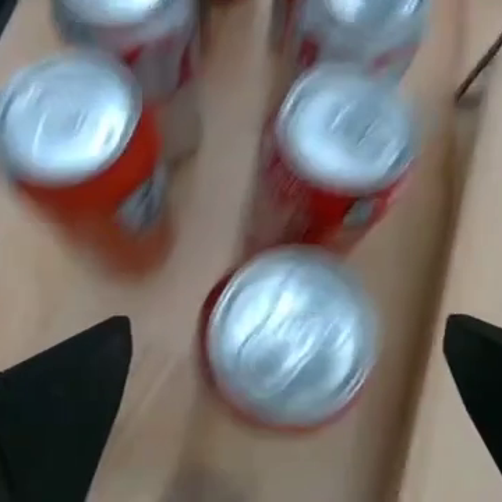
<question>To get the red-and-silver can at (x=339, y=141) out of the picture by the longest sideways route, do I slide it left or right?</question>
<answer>Left.</answer>
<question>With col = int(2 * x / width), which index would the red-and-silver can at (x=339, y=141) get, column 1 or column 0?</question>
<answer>Column 1.</answer>
